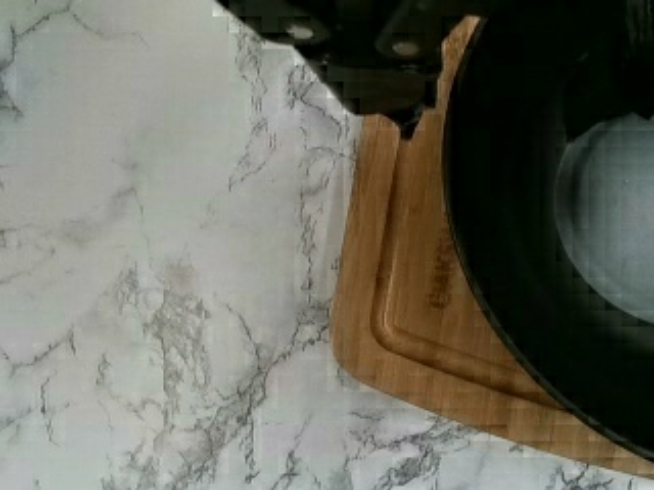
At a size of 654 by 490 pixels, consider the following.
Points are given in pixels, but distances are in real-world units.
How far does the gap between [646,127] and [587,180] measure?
29 millimetres

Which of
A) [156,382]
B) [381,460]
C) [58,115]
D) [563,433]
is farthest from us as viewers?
[58,115]

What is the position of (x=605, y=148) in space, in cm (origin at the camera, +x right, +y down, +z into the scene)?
(10.3, -3.6, 22.7)

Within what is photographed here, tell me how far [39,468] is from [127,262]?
0.312 feet

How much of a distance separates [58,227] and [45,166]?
0.029 meters

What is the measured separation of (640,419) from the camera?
178 millimetres

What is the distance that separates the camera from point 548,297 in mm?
215

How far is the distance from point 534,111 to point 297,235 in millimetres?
109

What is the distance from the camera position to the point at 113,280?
28.5 cm

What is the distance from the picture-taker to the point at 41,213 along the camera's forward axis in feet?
0.972

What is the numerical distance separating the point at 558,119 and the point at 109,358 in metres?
0.208

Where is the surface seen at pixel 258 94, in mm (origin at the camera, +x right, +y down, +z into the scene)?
(-30, -66, 279)

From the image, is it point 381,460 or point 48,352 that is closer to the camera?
point 381,460

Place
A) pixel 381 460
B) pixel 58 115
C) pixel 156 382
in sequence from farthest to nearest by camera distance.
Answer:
1. pixel 58 115
2. pixel 156 382
3. pixel 381 460

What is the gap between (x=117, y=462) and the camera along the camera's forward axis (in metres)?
0.275

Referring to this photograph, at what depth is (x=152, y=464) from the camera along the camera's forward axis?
0.889ft

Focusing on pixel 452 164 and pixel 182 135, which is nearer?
pixel 452 164

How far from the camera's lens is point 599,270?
22.2 cm

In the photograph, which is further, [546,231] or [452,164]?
[546,231]

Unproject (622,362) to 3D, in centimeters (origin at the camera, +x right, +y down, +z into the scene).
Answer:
(9.9, 4.0, 20.6)

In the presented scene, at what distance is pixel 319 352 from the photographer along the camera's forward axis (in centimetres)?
26.0

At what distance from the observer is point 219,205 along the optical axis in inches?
10.92

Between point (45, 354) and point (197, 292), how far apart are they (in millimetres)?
73
